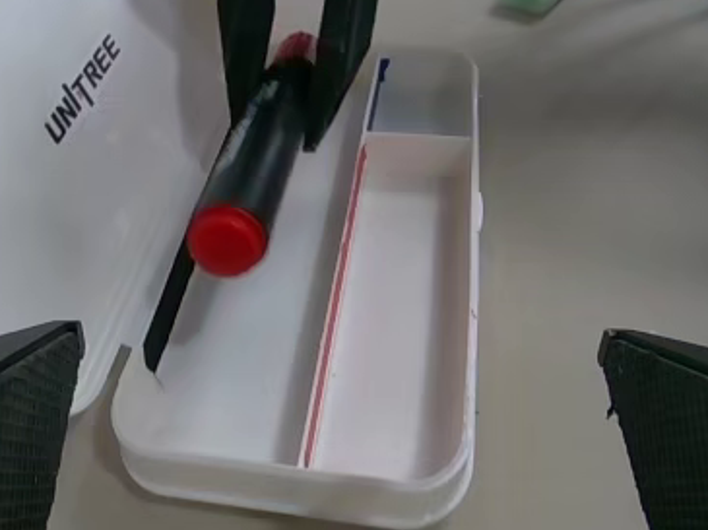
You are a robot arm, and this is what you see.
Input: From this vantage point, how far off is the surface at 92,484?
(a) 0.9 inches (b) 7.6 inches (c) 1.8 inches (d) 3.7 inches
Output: b
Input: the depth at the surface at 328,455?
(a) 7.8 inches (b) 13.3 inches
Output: a
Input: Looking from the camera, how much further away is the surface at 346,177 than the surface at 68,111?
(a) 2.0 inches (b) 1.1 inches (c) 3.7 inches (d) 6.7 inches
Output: a
